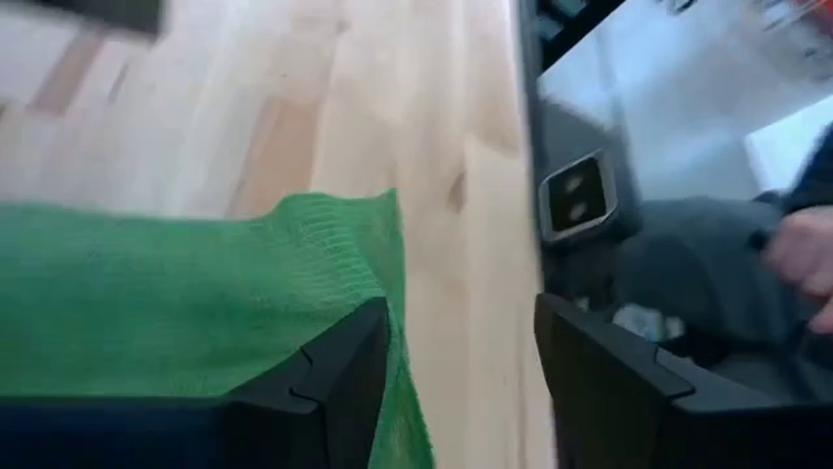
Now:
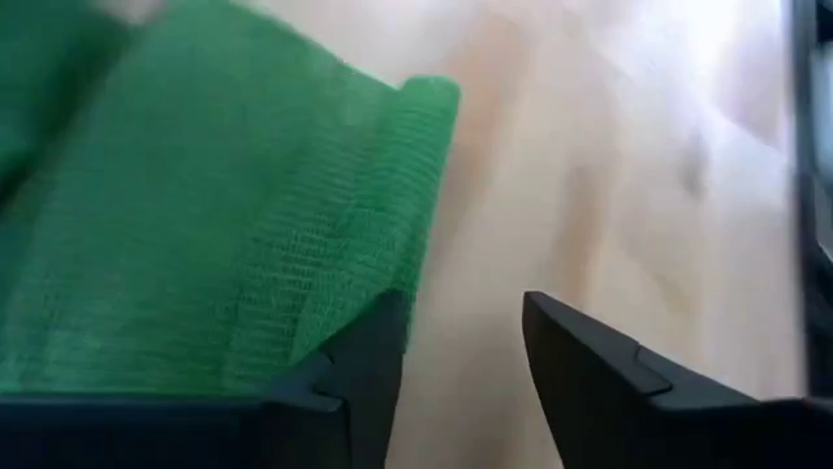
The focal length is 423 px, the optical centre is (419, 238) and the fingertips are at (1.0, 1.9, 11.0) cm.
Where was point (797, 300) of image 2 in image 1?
[538, 272]
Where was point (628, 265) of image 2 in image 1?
[421, 276]
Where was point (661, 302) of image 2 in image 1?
[444, 299]
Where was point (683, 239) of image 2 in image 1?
[455, 246]
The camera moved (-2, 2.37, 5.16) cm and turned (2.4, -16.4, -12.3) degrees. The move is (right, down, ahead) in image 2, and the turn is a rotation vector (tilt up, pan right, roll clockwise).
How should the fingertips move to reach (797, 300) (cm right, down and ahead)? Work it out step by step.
Match in image 1: (538, 272)
Lens distortion: small
Without the rotation = (538, 272) rotated by (-2.4, 16.4, 12.3) degrees = (670, 338)
Parallax in x = 670 - 797 = -127 px
Pixels from centre = 670 - 419 = 251 px
Depth = (focal length * move right - pixels from centre * move ahead) / parallax = (423 * (-2) - 251 * 5.16) / (-127) = (-846 - 1295.16) / (-127) = -2141.16 / (-127) = 16.9 cm
Right of the camera ≈ 15.3 cm
Down from the camera ≈ 2.5 cm
From the fingertips = (right, down, depth) - fingertips = (15.3, 2.5, 16.9) - (1.0, 1.9, 11.0) = (14.3, 0.6, 5.9) cm
Between the fingers? no
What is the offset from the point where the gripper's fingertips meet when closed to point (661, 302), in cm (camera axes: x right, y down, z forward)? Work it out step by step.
Match in image 1: (444, 299)
Lens distortion: small
Without the rotation = (444, 299) rotated by (-2.4, 16.4, 12.3) degrees = (554, 339)
Parallax in x = 554 - 661 = -107 px
Pixels from centre = 554 - 419 = 135 px
Depth = (focal length * move right - pixels from centre * move ahead) / parallax = (423 * (-2) - 135 * 5.16) / (-107) = (-846 - 696.6) / (-107) = -1542.6 / (-107) = 14.4 cm
Right of the camera = (x - centre x) * depth / focal length = (661 - 419) * 14.4 / 423 = 8.2 cm
Down from the camera = (y - centre y) * depth / focal length = (302 - 238) * 14.4 / 423 = 2.2 cm
From the fingertips = (right, down, depth) - fingertips = (8.2, 2.2, 14.4) - (1.0, 1.9, 11.0) = (7.2, 0.3, 3.4) cm
Between the fingers? no
